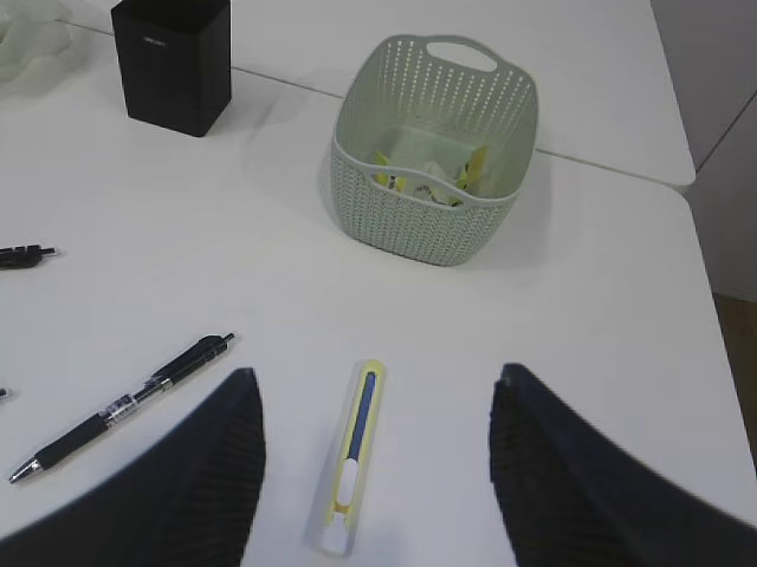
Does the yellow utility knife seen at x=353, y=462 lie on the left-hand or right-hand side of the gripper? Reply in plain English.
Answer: The lateral correction needed for the yellow utility knife seen at x=353, y=462 is to the left.
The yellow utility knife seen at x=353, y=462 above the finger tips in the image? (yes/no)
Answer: No.
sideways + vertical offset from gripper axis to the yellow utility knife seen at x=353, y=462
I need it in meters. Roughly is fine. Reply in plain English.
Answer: To center the yellow utility knife seen at x=353, y=462 on the tool axis, the gripper moves 0.01 m left and 0.18 m down.
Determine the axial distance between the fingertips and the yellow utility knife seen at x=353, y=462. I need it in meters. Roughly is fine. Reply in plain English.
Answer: Along where the gripper points, the separation between its tips and the yellow utility knife seen at x=353, y=462 is 0.17 m.
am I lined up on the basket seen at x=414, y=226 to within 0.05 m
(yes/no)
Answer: no
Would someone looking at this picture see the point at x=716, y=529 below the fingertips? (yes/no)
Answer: Yes.
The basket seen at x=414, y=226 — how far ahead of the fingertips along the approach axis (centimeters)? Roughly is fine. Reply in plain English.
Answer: The forward offset of the basket seen at x=414, y=226 from the gripper's fingertips along the tool axis is 31 cm.
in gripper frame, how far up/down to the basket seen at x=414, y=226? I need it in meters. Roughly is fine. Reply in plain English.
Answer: For the arm to point straight at the basket seen at x=414, y=226, its up/down shift in gripper coordinates is 0.09 m down.
